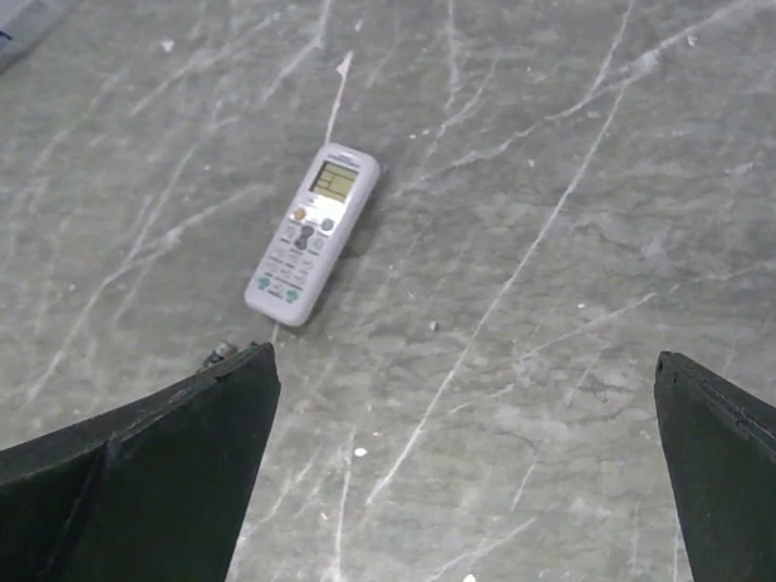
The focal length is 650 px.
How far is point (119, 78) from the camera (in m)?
0.564
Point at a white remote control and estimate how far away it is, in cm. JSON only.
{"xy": [328, 203], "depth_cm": 45.4}
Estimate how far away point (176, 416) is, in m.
0.103
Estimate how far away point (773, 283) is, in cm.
39.1
